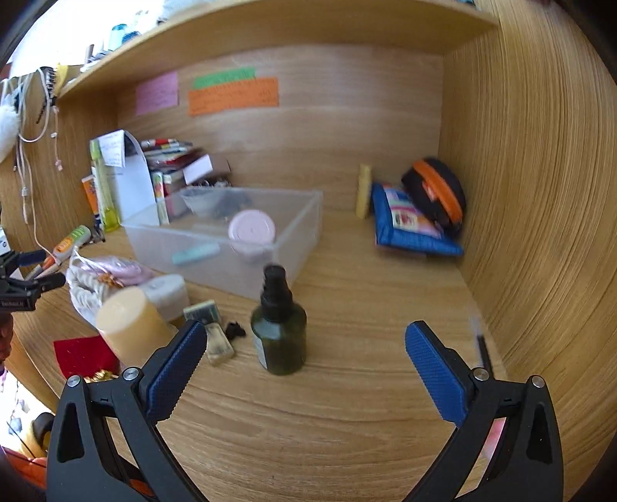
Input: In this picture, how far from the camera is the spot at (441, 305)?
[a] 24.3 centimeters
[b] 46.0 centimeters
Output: a
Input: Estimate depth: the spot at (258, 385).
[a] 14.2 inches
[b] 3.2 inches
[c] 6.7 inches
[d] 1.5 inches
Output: c
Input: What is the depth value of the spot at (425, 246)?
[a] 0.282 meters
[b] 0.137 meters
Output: a
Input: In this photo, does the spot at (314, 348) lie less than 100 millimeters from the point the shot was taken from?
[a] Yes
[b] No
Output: b
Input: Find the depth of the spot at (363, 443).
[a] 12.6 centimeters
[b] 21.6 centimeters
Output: a
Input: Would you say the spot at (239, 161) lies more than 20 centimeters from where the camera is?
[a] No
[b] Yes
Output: b
